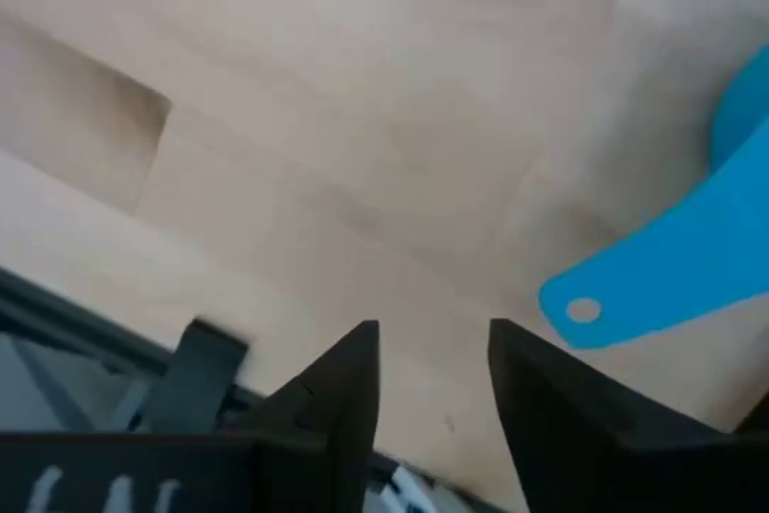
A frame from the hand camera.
> How much more forward travel do the fingers need to be level with the light blue measuring cup @ [745, 241] in cm?
2.1 centimetres.
> Looking at the image, how far left or right of the fingertips is the light blue measuring cup @ [745, 241] in cm?
Right: 8.5 centimetres.
